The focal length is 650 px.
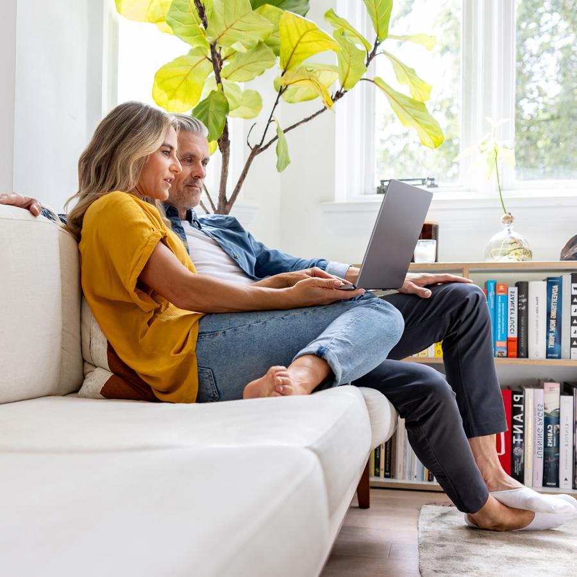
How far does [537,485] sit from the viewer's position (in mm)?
2191

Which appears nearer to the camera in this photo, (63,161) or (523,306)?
(63,161)

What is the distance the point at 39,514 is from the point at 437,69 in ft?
9.32

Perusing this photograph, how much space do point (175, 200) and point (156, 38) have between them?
0.88m

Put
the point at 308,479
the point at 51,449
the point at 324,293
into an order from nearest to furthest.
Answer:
the point at 308,479 < the point at 51,449 < the point at 324,293

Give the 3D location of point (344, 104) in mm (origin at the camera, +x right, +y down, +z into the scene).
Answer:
(254, -832, 2924)

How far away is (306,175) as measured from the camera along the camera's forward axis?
289 centimetres

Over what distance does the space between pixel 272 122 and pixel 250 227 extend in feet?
1.63

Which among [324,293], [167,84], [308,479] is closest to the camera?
[308,479]

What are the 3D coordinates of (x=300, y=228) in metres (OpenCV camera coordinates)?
(0.05, -0.27, 2.90)

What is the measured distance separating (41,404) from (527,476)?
5.56 feet

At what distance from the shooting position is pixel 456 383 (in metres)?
1.72

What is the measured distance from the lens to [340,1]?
2.87 meters

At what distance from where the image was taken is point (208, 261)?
184 cm

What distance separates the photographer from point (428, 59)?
294 cm

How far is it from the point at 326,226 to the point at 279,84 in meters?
0.87

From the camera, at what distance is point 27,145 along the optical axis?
66.6 inches

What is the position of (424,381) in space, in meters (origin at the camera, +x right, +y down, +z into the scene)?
(0.31, 0.21, 1.48)

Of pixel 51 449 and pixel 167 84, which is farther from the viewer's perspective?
pixel 167 84

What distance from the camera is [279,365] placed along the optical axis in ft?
4.12

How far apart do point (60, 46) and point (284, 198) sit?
1.27m

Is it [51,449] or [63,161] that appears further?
[63,161]

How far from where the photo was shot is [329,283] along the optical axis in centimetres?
131
